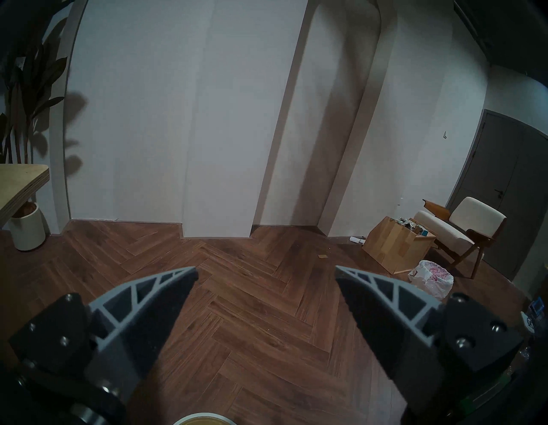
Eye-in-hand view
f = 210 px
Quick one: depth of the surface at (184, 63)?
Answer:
3.7 feet.
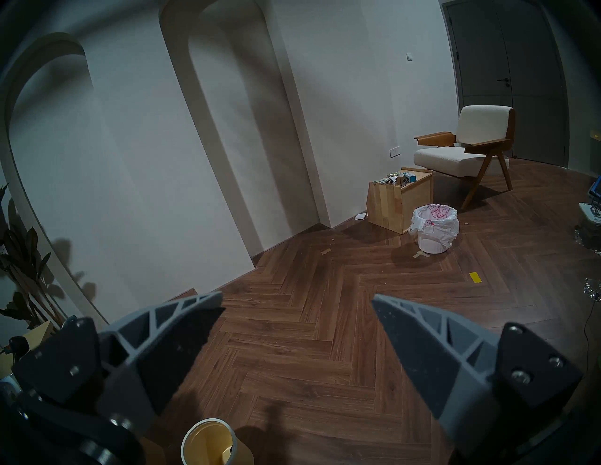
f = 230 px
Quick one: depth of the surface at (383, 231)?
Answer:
6.0 feet.
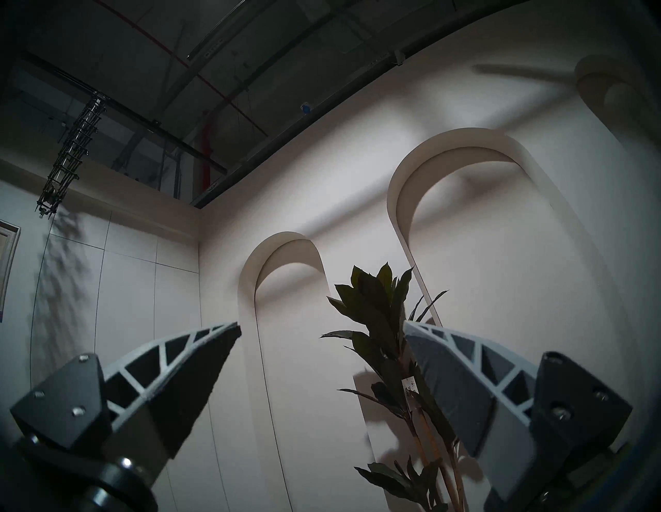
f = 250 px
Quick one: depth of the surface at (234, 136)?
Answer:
11.1 feet.
